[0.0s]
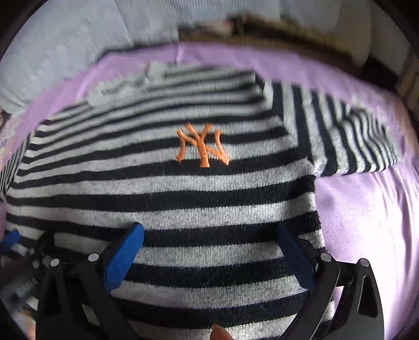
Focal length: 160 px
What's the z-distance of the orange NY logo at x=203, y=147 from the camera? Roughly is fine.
~14 centimeters
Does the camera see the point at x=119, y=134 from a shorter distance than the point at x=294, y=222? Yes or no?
No
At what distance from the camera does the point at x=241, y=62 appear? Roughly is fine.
~22 centimeters
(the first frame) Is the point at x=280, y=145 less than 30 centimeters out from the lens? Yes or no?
Yes
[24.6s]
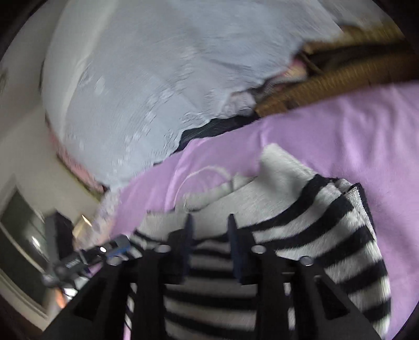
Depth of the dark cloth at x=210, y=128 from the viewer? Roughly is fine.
~50 centimeters
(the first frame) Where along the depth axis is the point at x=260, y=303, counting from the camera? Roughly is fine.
~8 centimeters
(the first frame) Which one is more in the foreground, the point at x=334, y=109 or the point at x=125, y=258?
The point at x=125, y=258
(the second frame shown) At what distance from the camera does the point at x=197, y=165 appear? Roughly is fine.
~33 centimeters
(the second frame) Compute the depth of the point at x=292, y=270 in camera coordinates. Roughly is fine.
~6 centimeters
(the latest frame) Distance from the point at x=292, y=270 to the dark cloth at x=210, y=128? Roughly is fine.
~48 centimeters
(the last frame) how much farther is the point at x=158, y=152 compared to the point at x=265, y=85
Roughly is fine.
~28 centimeters
